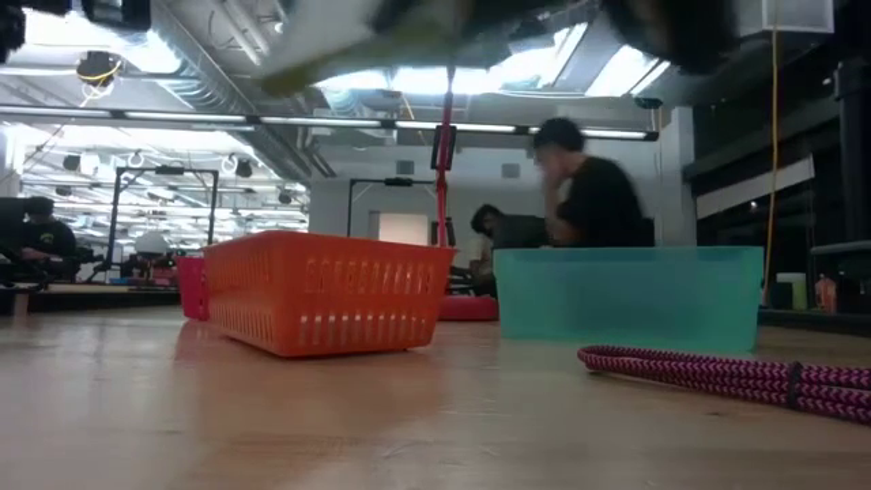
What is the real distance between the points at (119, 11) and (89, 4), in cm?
1.8
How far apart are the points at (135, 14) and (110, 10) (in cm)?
1.5
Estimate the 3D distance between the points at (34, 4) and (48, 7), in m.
0.006
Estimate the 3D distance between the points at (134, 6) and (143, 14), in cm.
1.2
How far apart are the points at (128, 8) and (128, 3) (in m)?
0.004
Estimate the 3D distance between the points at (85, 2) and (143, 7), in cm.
3.3
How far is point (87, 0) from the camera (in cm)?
29.0
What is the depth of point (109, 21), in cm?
28.9
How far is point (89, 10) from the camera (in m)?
0.292
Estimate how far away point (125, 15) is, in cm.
31.1
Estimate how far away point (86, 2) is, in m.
0.290
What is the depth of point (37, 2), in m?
0.246
